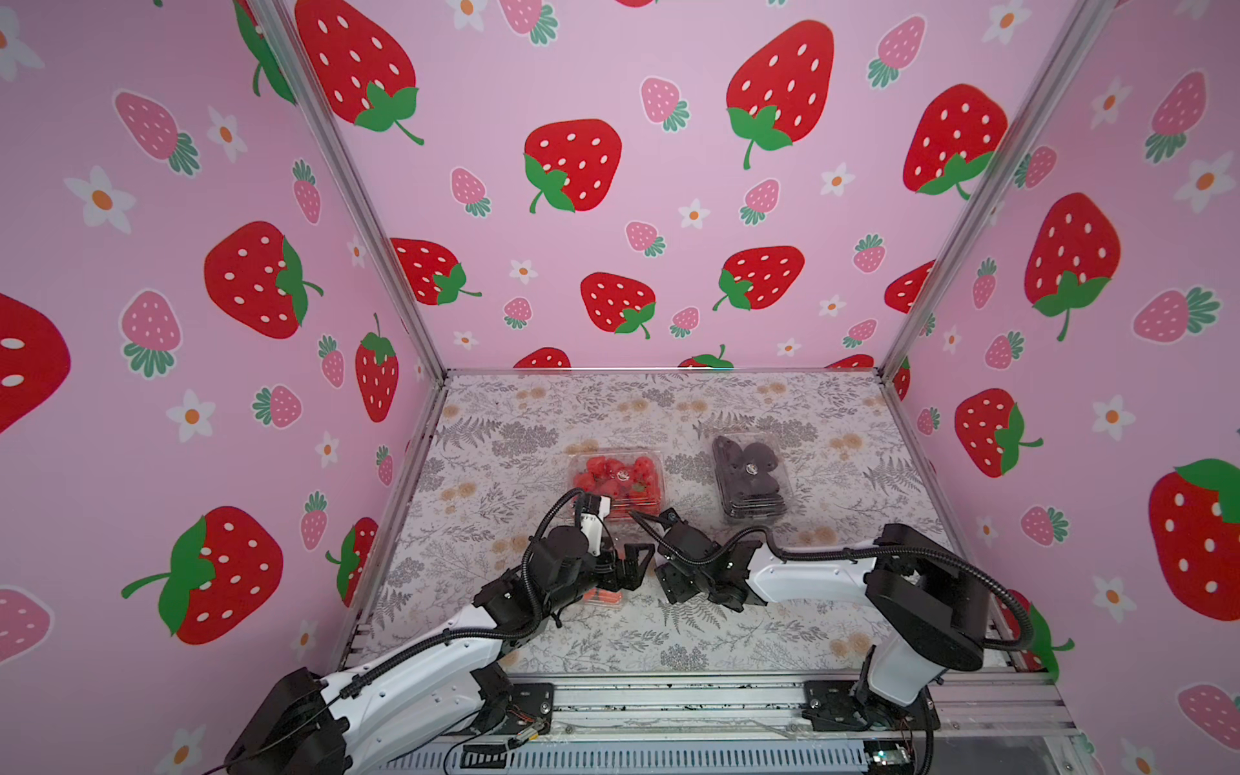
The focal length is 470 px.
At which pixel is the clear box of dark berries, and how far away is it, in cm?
(752, 485), 95.6 cm
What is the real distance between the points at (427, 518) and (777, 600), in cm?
71.9
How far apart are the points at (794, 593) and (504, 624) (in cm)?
35.8
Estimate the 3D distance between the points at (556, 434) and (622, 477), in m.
0.253
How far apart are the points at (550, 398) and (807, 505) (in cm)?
65.2
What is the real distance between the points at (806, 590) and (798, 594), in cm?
1.8
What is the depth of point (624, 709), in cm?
76.7
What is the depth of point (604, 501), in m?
0.743
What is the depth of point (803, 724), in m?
0.740
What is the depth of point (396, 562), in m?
0.918
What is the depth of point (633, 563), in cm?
70.4
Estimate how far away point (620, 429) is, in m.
1.123
